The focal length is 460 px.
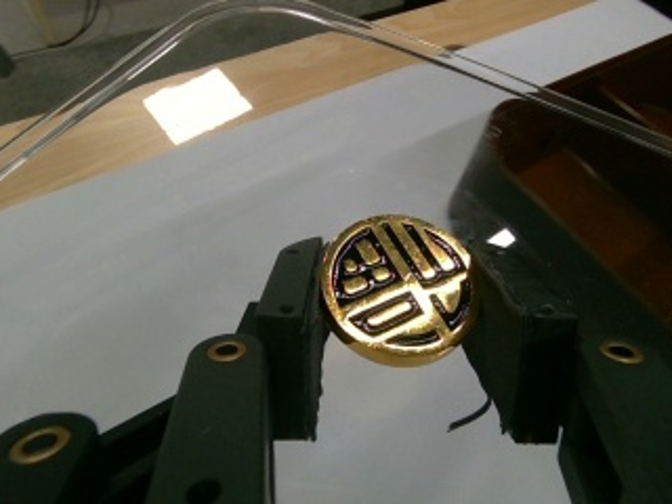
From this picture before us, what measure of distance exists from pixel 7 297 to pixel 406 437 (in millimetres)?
195

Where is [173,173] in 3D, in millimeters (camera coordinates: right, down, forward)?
(-95, -46, 270)

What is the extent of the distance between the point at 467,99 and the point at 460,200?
10.4 centimetres

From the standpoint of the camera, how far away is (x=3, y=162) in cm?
26.6

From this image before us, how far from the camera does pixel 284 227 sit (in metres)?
0.257

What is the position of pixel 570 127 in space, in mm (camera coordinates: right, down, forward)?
(164, -88, 312)

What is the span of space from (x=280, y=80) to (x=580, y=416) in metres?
0.314

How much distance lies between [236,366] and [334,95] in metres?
0.293

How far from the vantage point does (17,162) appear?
0.267m

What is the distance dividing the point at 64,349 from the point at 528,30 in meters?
0.433

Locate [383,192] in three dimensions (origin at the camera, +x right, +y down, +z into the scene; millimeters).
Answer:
(29, -37, 280)

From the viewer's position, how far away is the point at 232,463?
50 mm

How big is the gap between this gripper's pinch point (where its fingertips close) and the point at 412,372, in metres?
0.118

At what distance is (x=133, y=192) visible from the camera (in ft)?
0.849

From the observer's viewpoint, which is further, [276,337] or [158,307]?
[158,307]

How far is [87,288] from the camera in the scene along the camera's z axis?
224 millimetres

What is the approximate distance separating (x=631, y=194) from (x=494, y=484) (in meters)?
0.215

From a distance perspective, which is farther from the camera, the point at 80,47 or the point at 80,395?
the point at 80,47

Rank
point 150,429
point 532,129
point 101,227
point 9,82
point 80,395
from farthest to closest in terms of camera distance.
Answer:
point 9,82 > point 532,129 > point 101,227 > point 80,395 > point 150,429

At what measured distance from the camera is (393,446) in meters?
0.198

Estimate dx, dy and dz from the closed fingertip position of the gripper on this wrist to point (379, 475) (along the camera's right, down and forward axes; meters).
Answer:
(0.004, 0.087, 0.078)

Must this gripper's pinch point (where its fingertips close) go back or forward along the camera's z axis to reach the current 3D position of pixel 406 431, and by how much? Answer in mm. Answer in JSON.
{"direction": "forward", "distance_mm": 89}

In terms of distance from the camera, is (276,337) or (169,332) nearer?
(276,337)

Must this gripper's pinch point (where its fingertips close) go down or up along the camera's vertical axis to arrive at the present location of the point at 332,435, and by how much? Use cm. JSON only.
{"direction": "down", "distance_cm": 7.2}

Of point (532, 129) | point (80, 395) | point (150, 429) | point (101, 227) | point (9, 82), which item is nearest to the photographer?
point (150, 429)

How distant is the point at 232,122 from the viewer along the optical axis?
30.1 cm

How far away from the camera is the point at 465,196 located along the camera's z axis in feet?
0.938
